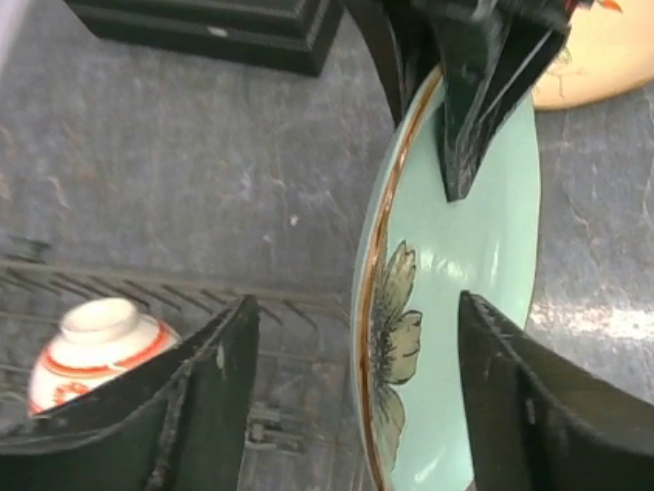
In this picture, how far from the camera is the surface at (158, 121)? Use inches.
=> about 22.8 in
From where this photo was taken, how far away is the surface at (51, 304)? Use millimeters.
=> about 542 mm
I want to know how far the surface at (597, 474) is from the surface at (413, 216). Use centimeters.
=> about 17.9 cm
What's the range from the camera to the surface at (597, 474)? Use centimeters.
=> about 5.9 cm
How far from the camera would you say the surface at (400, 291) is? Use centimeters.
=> about 23.8 cm
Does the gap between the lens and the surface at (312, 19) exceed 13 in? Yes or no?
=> yes
